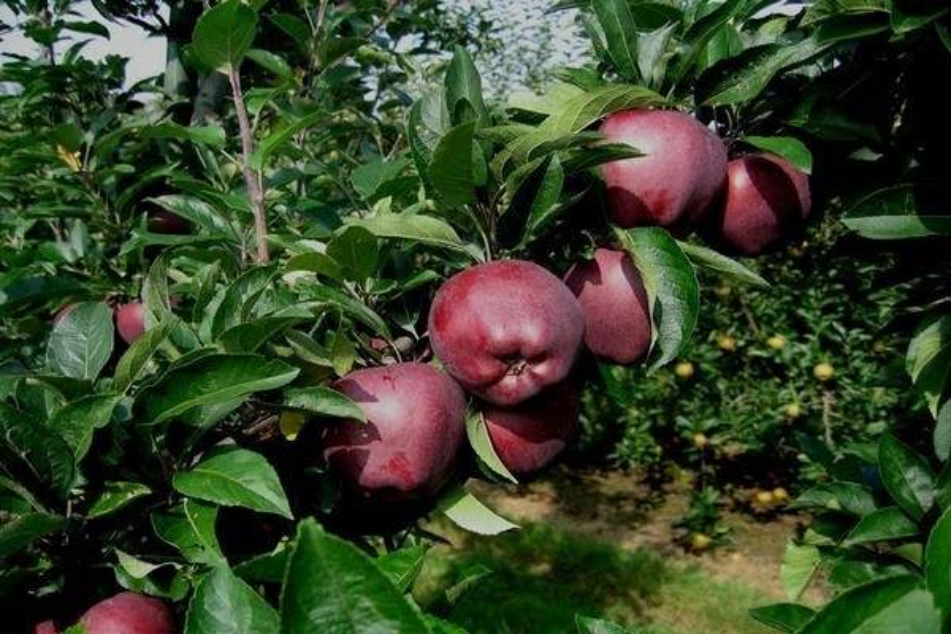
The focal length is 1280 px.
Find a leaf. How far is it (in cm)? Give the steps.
Position in the image: (214, 382)
Endpoints: (146, 400), (298, 370)
Apparent span = sqrt((298 - 146)**2 + (400 - 370)**2) = 155 px
Physical span ~ 7.5 cm
Depth = focal length * physical span / apparent span = 1280 * 7.5 / 155 = 61.9 cm
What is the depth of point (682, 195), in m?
0.71
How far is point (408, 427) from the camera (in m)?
0.66
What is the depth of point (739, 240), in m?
0.78
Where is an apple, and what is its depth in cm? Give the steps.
Position in the image: (506, 330)
Endpoints: (428, 319), (582, 339)
Apparent span = sqrt((582 - 428)**2 + (339 - 319)**2) = 155 px
Physical span ~ 8.1 cm
Depth = focal length * physical span / apparent span = 1280 * 8.1 / 155 = 66.9 cm
